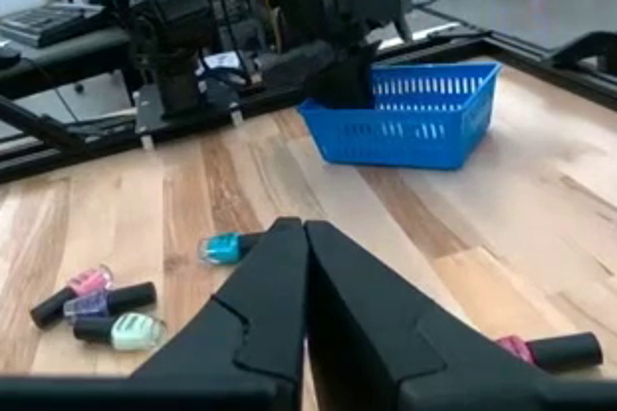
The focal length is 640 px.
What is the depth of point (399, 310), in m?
0.071
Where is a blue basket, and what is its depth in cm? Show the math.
Pixel: (425, 124)
Endpoints: (304, 116), (489, 116)
Apparent size = 489 - 304 = 185 px
Real size: about 15.4 cm
Depth = focal length * real size / apparent size = 640 * 15.4 / 185 = 53.3 cm
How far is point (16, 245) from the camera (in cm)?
58.1
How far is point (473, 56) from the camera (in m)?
0.771
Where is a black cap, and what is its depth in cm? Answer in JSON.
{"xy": [94, 328], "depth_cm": 41.2}
